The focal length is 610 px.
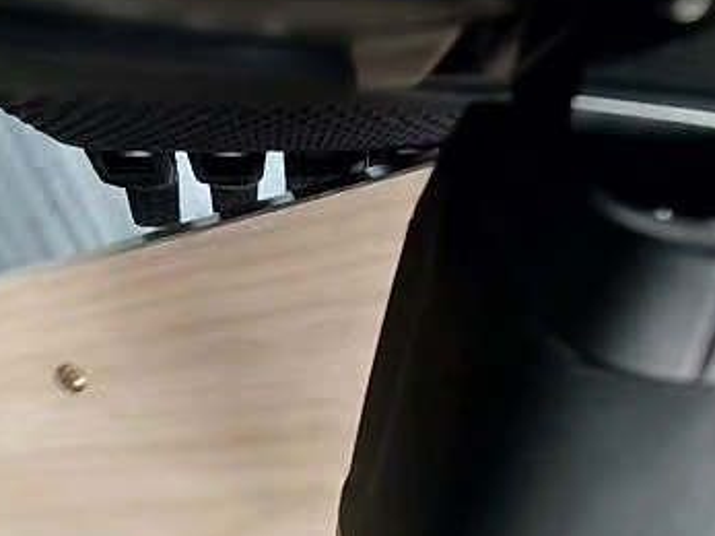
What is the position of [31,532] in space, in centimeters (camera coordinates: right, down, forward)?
(-11.4, 9.3, 19.6)

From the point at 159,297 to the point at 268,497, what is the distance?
0.07m

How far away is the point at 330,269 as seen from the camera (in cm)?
15.3

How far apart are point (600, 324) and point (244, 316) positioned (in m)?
0.12

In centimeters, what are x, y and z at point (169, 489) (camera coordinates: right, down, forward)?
(-5.8, 6.8, 17.9)

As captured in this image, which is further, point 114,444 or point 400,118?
point 114,444

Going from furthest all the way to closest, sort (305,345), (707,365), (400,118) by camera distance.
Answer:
(305,345), (400,118), (707,365)

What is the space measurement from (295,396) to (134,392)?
0.05 meters

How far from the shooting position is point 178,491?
0.586 feet

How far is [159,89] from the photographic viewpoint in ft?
0.20

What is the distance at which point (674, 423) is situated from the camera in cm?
4.9

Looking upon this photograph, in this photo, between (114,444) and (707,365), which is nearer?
(707,365)

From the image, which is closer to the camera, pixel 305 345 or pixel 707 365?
pixel 707 365

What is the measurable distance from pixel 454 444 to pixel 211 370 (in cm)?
12.0

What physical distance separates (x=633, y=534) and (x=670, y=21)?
40mm

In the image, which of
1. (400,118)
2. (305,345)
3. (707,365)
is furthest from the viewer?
(305,345)

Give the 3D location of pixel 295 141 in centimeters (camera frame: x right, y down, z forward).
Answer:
(-0.8, -1.6, 7.9)

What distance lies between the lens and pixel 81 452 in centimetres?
18.2

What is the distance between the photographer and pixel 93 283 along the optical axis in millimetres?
168

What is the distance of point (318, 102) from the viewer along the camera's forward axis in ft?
0.20

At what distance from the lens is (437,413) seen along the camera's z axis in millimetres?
57

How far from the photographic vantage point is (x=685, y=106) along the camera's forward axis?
2.11 inches
